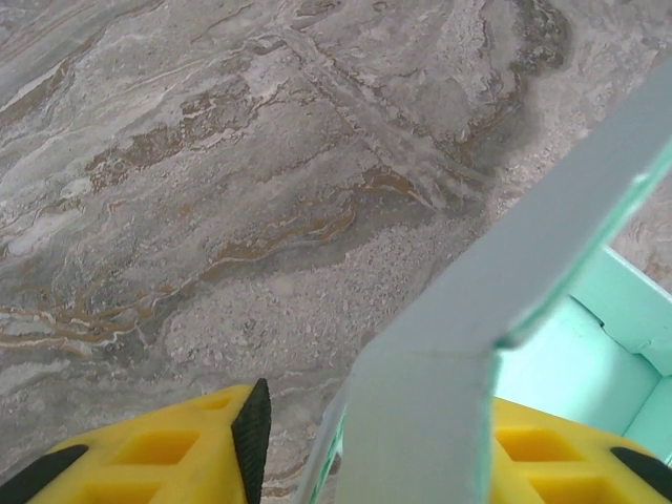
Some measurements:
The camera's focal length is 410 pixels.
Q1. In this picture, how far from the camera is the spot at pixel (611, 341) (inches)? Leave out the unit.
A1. 8.5

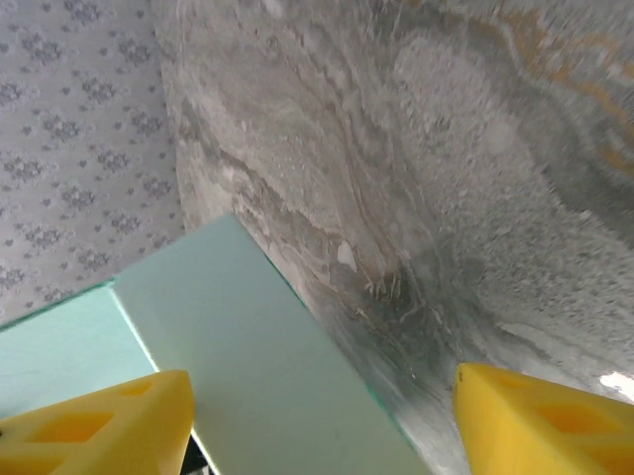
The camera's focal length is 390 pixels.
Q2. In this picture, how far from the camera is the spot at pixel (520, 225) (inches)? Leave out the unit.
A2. 5.5

